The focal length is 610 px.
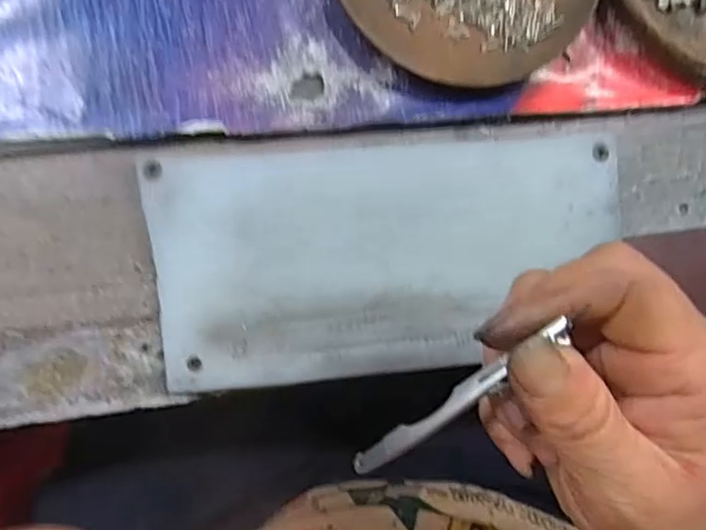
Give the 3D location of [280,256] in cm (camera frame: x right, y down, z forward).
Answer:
(-3.0, -0.3, 24.7)

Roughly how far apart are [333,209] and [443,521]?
0.572ft

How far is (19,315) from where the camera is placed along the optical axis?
238 millimetres

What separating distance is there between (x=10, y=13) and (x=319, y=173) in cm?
13.5

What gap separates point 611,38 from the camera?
0.279 meters

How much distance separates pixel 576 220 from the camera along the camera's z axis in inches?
10.61

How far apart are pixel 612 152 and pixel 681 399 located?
134mm

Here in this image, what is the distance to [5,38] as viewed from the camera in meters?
0.234

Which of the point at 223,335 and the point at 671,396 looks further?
the point at 223,335

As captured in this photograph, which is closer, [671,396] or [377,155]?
[671,396]

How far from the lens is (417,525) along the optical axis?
314 mm

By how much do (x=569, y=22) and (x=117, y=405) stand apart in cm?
24.5

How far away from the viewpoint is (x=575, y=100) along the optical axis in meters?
0.272

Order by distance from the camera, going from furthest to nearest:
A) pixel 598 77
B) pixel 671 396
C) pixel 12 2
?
1. pixel 598 77
2. pixel 12 2
3. pixel 671 396

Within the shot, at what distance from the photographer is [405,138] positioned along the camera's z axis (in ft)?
0.859

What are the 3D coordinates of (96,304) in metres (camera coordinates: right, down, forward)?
(-0.103, 0.016, 0.243)

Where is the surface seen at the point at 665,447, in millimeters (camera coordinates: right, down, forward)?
(91, 53, 182)

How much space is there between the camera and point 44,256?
0.239 m

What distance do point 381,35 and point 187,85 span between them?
0.081 metres

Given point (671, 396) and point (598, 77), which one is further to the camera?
point (598, 77)

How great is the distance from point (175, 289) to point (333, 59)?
114mm

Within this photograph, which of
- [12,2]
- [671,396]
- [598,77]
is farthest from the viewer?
[598,77]

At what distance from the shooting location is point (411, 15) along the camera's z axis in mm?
255
